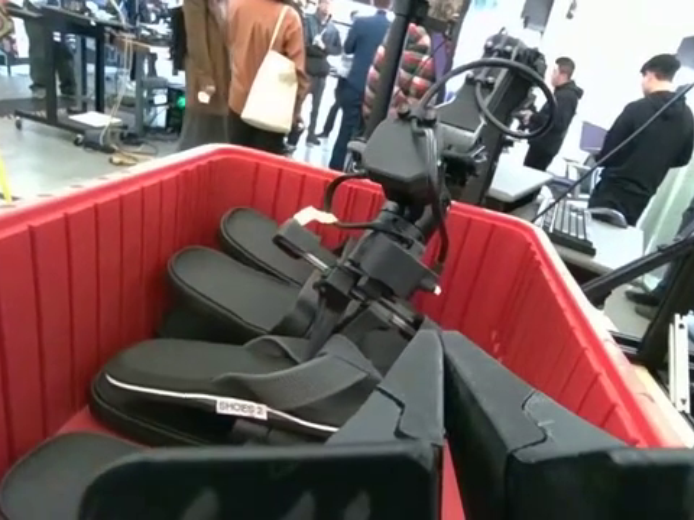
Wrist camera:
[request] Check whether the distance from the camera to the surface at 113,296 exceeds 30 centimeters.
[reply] yes
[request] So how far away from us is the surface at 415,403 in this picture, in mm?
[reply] 69
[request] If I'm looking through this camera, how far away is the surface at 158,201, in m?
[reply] 0.476
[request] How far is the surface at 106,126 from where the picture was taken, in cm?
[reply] 395.6
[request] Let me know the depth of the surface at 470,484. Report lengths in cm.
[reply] 7.8
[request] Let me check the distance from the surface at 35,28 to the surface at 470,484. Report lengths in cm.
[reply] 483.9
